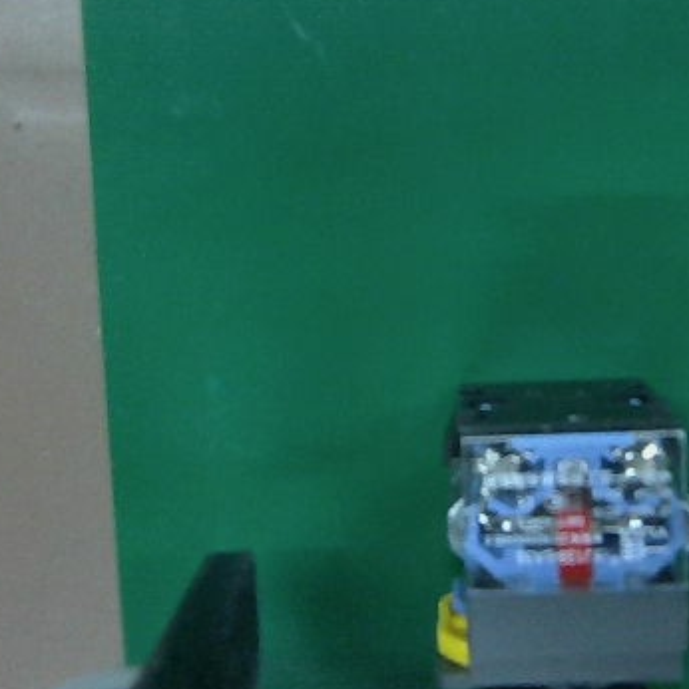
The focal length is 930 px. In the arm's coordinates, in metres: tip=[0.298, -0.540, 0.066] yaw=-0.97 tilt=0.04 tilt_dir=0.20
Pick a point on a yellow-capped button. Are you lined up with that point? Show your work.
Yellow-capped button: at (453, 632)
Spot straight below the gripper: (520, 574)
Offset right in the image ≈ -0.012 m
Offset up in the image ≈ -0.003 m
Image right, in the arm's axes = (cos(yaw), sin(yaw)) = (cos(-0.97), sin(-0.97)) = (0.565, -0.825)
Image up, in the arm's axes = (-sin(yaw), cos(yaw)) = (0.825, 0.565)
Move = offset right × image right + offset up × image up = -0.012 × (0.565, -0.825) + (-0.003) × (0.825, 0.565) = (-0.009, 0.008) m
Goal = tip + move = (0.298, -0.540) + (-0.009, 0.008) = (0.289, -0.532) m
Distance to move = √((-0.009)² + 0.008²) = 0.012 m
Lined up (within 0.02 m)? 0.012 < 0.02, so yes
